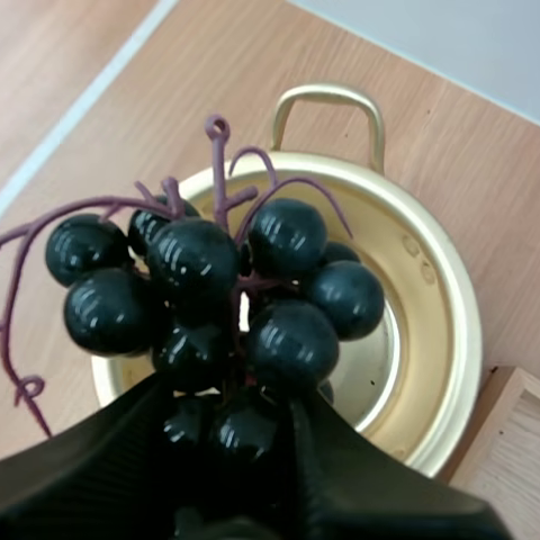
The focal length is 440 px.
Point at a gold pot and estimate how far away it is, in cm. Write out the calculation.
Pixel: (429, 325)
Opposite edges: (335, 85), (436, 471)
Size in the image = √((436 - 335)² + (471 - 85)²) = 399 px
Real size ≈ 16.4 cm
Distance from the camera = focal length · real size / size in the image = 440 · 16.4 / 399 = 18.1 cm
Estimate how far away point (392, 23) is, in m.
0.298
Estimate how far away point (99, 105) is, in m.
0.307
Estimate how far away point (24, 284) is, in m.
0.279
